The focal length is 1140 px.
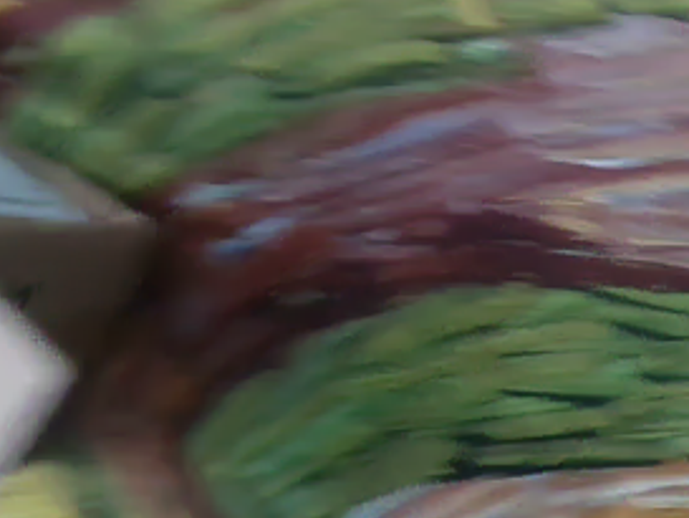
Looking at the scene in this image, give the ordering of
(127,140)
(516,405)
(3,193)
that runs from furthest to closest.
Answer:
(127,140) > (516,405) > (3,193)

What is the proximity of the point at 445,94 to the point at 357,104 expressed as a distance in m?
0.032

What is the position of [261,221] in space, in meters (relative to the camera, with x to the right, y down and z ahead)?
(-0.030, -0.014, 0.422)

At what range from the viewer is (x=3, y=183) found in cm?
38.9

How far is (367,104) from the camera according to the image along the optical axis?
0.412 meters

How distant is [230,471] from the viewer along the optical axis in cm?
42.8

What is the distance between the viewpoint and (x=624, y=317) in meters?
0.392

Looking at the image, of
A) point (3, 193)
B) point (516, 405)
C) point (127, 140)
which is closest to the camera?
point (3, 193)

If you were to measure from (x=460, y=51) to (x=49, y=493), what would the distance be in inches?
8.79

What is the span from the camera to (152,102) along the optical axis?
430mm

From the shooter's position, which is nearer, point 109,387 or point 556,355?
point 556,355

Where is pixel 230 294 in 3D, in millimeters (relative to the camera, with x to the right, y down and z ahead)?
(-41, 13, 426)

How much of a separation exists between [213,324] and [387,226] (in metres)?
0.074

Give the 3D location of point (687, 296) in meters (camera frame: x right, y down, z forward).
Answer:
(0.119, 0.013, 0.387)

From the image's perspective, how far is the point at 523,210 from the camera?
0.400 meters

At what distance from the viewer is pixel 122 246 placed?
39.9cm

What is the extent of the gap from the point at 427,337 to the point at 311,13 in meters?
0.124

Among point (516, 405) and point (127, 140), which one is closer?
point (516, 405)

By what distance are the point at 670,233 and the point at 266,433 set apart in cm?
16.3

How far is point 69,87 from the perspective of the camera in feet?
1.436

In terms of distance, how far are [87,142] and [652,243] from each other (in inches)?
8.28

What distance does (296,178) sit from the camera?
419mm
